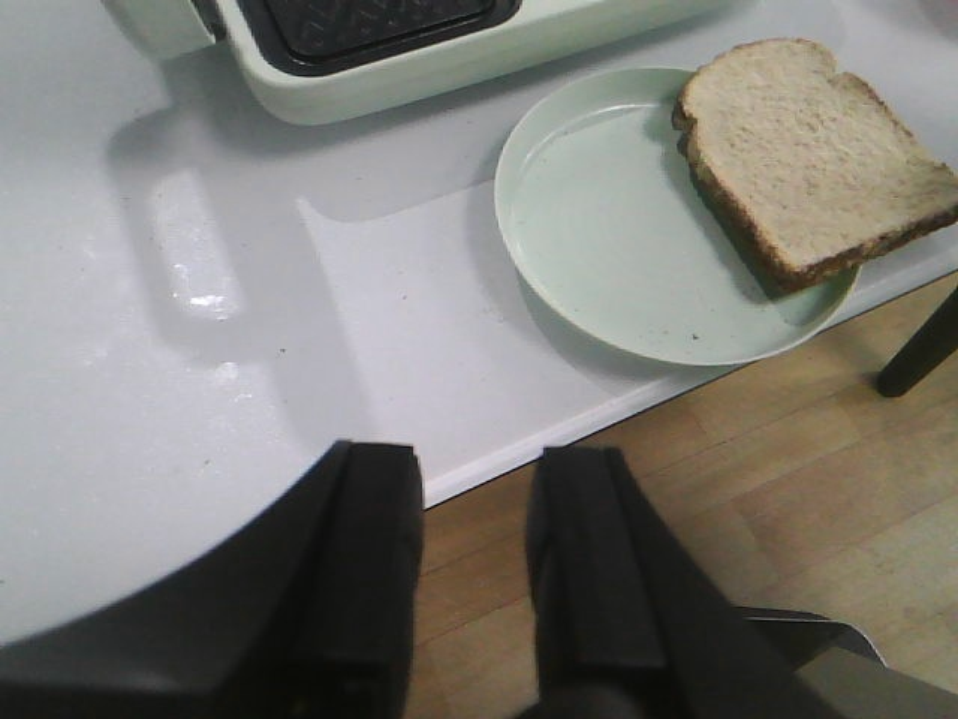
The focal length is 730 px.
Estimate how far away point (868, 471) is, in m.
1.132
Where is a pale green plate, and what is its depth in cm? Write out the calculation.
Pixel: (609, 232)
Edge pixels: (542, 100), (760, 357)
Size in the image = √((760 - 542)² + (357 - 100)²) = 337 px
Actual size ≈ 17.4 cm
Distance = focal length · actual size / size in the image = 730 · 17.4 / 337 = 37.7 cm
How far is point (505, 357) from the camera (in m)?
0.345
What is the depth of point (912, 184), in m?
0.359
